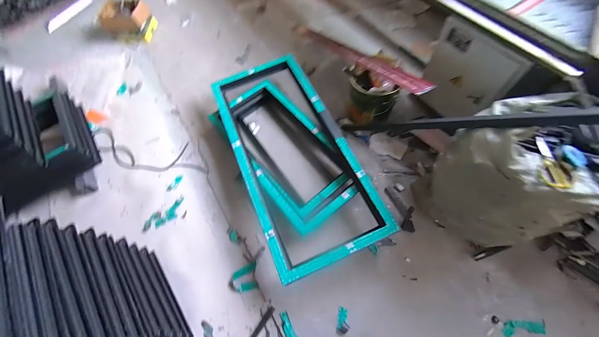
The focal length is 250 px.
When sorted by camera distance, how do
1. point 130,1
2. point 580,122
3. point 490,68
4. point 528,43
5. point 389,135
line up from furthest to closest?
point 130,1 > point 389,135 > point 490,68 > point 528,43 > point 580,122

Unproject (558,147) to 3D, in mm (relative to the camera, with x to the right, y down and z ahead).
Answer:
(817, -66, 794)

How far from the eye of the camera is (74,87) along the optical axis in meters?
2.04

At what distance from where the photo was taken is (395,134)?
1.60m

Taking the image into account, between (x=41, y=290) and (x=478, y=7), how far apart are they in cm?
181.9

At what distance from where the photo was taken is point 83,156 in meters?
1.51

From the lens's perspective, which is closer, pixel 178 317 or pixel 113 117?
pixel 178 317

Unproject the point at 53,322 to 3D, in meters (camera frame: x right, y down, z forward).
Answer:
(-0.664, 0.416, 0.678)

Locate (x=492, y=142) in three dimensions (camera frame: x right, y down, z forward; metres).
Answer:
(0.643, -0.085, 0.838)

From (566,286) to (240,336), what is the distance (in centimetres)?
157.6

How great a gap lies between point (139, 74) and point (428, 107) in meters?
2.22

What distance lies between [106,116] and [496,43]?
7.970 ft

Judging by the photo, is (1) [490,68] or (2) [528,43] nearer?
(2) [528,43]

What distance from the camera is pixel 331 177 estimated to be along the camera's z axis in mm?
1524

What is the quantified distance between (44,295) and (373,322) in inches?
49.19

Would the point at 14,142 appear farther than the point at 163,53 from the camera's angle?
No

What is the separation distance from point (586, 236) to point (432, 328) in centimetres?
89.5

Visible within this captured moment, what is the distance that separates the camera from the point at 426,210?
1.38 meters

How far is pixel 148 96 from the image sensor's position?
6.483 feet

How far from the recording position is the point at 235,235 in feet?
4.60

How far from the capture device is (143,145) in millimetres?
1763

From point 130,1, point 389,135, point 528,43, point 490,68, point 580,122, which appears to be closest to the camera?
point 580,122

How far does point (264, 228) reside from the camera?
47.55 inches
